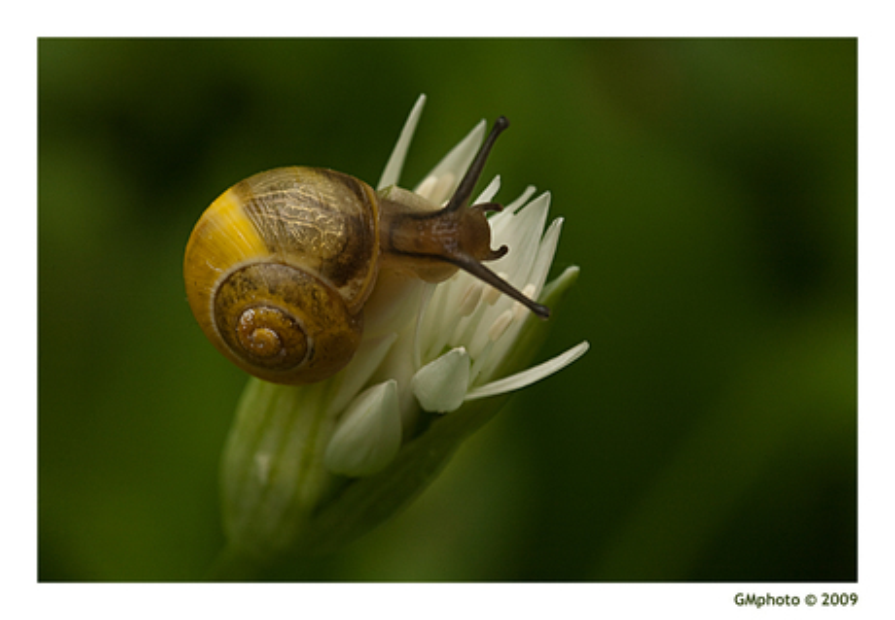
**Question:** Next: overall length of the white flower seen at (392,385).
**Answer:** The overall length of the white flower seen at (392,385) works out to 3.7 cm.

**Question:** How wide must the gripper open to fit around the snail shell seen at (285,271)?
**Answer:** A gripper closing on the snail shell seen at (285,271) needs an opening of about 1.5 cm.

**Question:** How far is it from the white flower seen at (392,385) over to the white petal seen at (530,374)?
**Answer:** The 3D distance between the white flower seen at (392,385) and the white petal seen at (530,374) comes to 1.0 cm.

